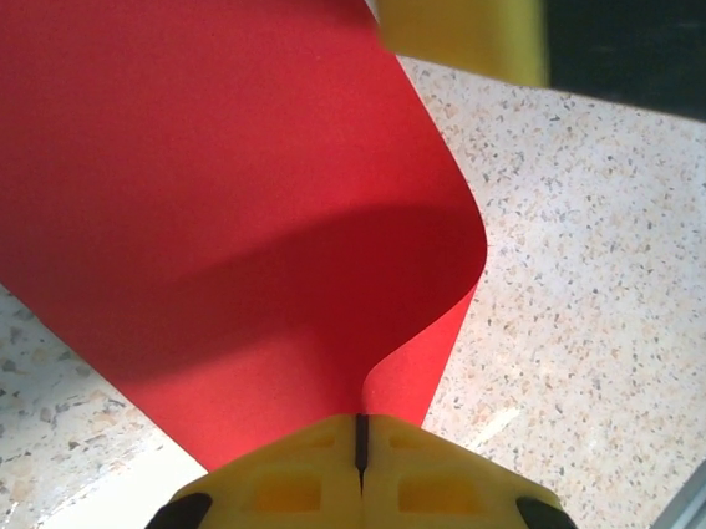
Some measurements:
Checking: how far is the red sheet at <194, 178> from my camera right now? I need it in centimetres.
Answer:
11.9
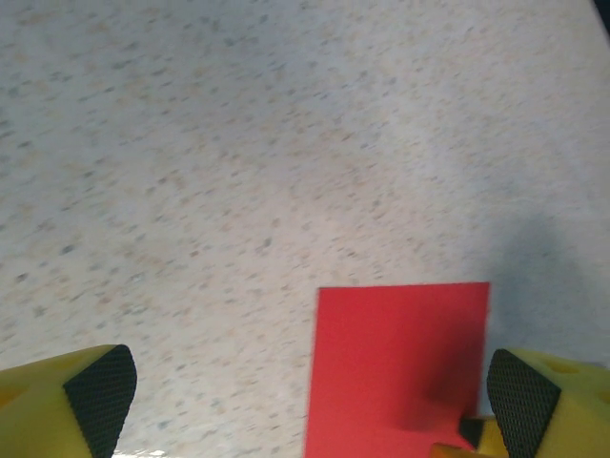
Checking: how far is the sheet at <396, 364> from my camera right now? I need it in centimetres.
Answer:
27.4
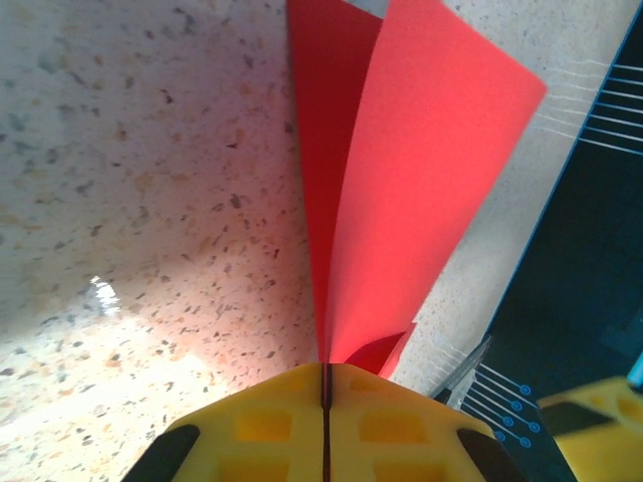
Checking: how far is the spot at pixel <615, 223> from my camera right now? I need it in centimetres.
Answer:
57.4
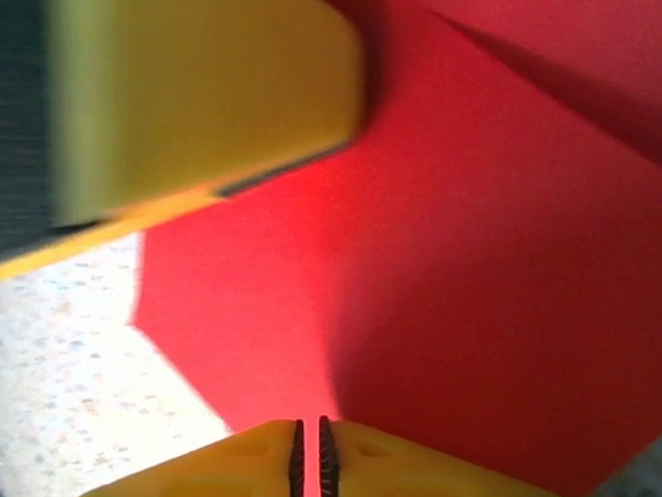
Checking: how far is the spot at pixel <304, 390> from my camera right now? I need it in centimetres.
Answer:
10.6
